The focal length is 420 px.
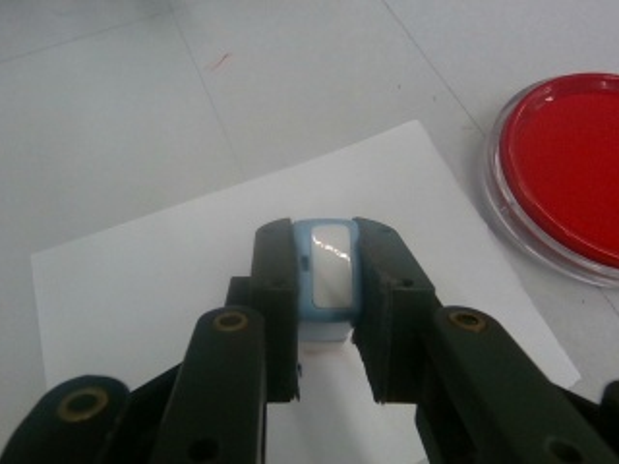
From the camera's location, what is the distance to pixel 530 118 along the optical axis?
0.497 ft

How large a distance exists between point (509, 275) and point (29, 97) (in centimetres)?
19.7

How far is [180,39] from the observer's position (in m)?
0.183

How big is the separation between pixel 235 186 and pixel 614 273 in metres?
0.125

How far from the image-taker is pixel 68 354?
127mm

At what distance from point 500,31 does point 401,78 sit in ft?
0.172

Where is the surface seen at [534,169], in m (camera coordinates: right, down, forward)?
(0.074, -0.021, 0.143)

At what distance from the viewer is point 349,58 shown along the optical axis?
0.180m

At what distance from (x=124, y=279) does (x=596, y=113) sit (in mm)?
174

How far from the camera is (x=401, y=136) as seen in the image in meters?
0.163

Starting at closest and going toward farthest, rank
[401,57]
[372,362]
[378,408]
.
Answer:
[372,362]
[378,408]
[401,57]

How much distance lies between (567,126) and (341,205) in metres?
0.083

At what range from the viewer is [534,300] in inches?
5.45

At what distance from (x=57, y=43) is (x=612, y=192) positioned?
226mm

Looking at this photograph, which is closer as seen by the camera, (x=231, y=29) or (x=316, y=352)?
(x=316, y=352)

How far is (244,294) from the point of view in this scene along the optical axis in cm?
8.4

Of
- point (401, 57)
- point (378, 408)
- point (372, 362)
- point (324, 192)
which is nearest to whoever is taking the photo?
point (372, 362)

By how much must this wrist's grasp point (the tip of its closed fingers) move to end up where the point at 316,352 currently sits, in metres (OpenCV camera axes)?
(0.000, 0.031, 0.017)

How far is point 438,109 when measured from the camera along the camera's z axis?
6.69 inches

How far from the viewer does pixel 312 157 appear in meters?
0.160

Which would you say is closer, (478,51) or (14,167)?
(14,167)

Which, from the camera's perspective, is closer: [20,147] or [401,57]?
[20,147]

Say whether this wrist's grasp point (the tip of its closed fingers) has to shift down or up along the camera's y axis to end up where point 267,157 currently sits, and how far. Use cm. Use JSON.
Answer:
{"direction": "up", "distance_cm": 3.5}

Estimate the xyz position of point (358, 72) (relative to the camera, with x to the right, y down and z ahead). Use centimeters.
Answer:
(2.0, -6.7, 17.7)

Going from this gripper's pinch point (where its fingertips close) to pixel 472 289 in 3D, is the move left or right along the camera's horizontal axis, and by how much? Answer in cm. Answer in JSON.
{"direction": "right", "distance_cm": 5.0}

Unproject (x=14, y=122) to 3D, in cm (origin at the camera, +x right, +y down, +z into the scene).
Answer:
(-12.0, -4.4, 16.3)

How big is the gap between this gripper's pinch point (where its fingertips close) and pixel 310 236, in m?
0.019
